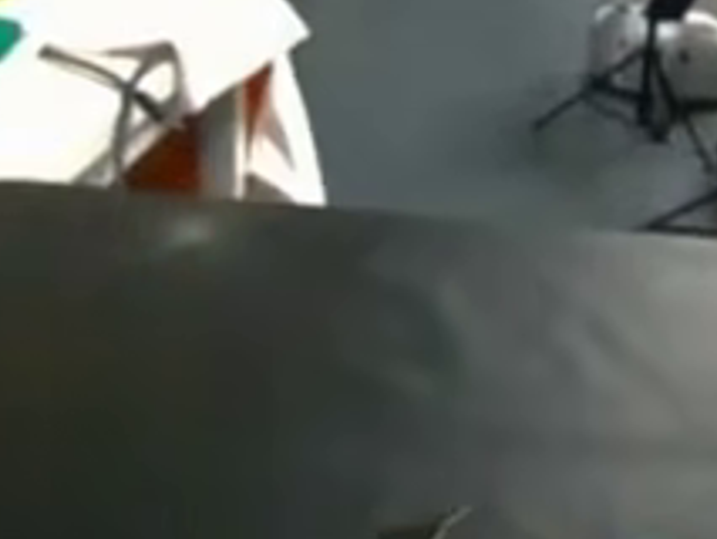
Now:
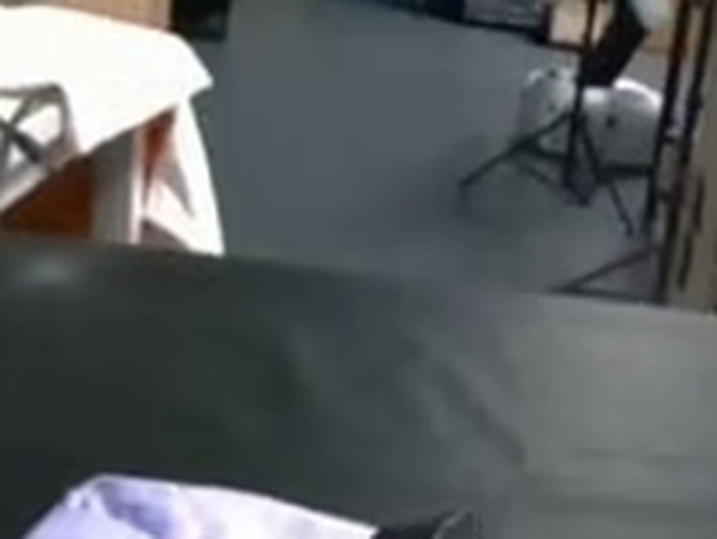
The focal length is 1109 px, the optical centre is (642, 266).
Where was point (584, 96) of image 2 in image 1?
[656, 31]
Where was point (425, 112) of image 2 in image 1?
[496, 54]
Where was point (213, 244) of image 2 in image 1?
[315, 195]
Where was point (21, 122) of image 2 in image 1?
[140, 82]
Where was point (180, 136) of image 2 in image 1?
[278, 88]
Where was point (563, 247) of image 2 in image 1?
[643, 185]
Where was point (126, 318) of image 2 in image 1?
[275, 276]
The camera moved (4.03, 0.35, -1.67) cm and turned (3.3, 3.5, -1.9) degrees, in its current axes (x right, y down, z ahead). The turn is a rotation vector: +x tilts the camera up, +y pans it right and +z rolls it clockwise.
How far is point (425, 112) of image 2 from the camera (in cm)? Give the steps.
Same point in image 1: (496, 54)
Lens distortion: small
Without the rotation = (496, 54) rotated by (-3.3, -3.5, 1.9) degrees = (434, 112)
Parallax in x = 434 - 425 = 9 px, too small to triangulate
Estimated depth ≈ 425.7 cm
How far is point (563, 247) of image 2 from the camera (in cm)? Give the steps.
Same point in image 1: (643, 185)
Lens distortion: small
Without the rotation = (643, 185) rotated by (-3.3, -3.5, 1.9) degrees = (577, 248)
Parallax in x = 577 - 563 = 14 px
Pixels from centre = 577 - 642 = -65 px
Depth = (focal length * move right - pixels from centre * move ahead) / parallax = (1109 * 4.03 - (-65) * (-1.67)) / 14 = (4469.27 - 108.55) / 14 = 4360.72 / 14 = 311.5 cm
